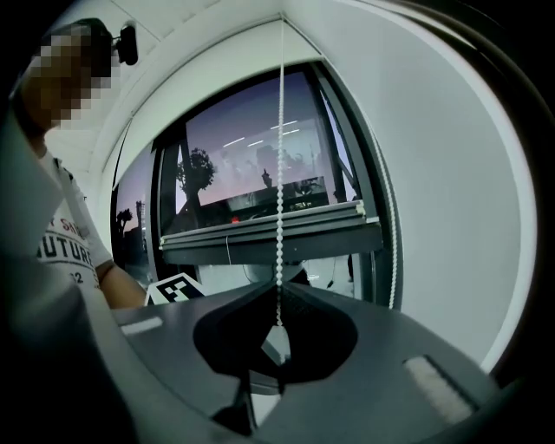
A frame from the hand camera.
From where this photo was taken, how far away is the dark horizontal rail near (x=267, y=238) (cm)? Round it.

35cm

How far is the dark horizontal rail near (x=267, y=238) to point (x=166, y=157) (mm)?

670mm

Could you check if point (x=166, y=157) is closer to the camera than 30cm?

no

